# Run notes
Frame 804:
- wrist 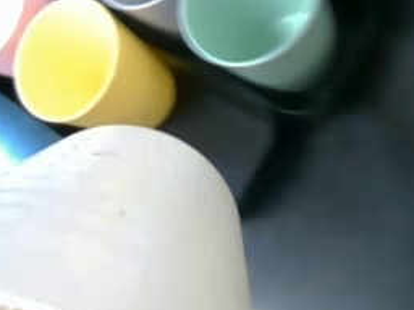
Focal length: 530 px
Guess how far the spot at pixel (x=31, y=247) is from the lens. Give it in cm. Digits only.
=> 7.0
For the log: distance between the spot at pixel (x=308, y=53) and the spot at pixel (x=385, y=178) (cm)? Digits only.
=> 9.0
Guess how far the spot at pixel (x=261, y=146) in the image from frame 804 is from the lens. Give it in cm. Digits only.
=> 34.6
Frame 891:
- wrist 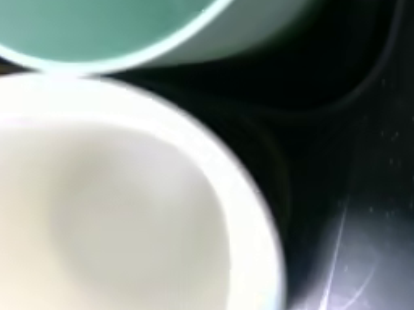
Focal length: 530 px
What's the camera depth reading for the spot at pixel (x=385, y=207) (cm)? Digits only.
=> 15.1
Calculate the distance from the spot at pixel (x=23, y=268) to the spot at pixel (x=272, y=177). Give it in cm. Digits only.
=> 7.7
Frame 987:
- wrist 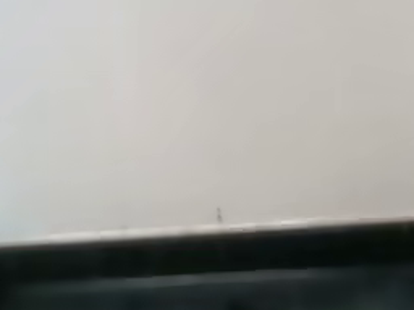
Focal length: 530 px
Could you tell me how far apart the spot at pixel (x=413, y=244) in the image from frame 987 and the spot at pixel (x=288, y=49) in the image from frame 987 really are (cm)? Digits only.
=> 21.7
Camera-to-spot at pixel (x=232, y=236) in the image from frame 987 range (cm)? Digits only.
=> 51.2
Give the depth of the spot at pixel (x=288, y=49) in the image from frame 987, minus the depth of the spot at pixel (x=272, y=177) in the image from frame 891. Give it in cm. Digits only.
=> 29.9
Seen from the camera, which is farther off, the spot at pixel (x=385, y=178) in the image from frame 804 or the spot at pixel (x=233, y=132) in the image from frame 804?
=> spot at pixel (x=233, y=132) in the image from frame 804
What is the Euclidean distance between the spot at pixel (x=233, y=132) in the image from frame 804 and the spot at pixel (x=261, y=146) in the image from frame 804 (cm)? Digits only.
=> 2.2
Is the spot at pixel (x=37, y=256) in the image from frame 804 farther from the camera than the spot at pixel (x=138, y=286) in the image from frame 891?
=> No
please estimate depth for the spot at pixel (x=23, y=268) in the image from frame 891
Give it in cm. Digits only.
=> 12.6
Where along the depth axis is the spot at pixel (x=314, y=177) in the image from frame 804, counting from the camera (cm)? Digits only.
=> 32.7
